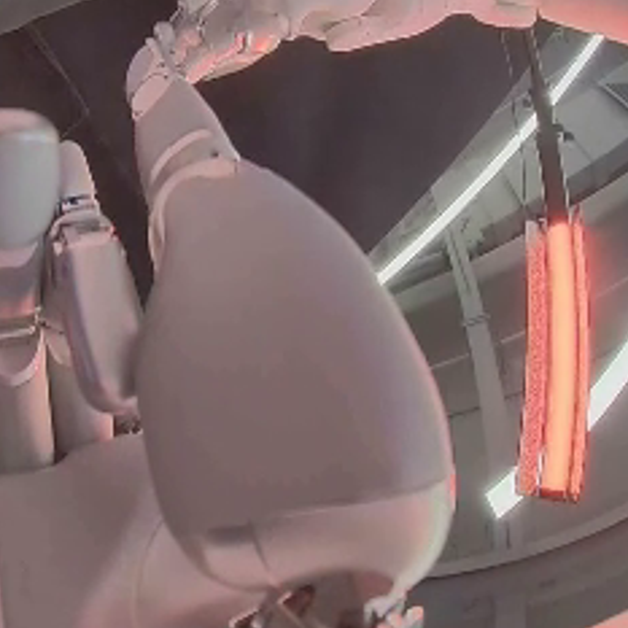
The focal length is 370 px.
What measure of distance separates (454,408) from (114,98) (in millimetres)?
2888

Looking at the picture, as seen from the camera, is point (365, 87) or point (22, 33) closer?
point (22, 33)

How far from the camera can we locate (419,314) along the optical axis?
3.454 metres

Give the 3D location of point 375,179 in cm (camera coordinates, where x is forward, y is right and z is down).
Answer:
(129.0, 23.3, -36.9)

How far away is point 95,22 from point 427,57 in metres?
1.062

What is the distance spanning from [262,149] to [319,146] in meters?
0.193

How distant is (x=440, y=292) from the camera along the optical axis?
340.0 cm

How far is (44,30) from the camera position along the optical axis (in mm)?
616

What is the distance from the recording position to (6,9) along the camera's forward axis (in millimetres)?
218

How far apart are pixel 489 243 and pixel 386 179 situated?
2.516 metres

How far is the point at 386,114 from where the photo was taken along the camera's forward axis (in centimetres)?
118.7

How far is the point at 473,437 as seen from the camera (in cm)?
279.9

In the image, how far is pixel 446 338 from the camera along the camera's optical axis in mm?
3118

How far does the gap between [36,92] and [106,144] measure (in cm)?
22.8

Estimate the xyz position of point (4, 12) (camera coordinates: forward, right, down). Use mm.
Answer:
(216, -302, -245)

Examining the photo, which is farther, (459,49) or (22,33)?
(459,49)

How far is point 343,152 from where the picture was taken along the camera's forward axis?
1.196 metres

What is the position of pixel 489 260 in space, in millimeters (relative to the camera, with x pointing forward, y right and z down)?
(3195, 1573, -308)

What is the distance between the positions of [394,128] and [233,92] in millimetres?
580

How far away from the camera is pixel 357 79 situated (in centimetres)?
109.0
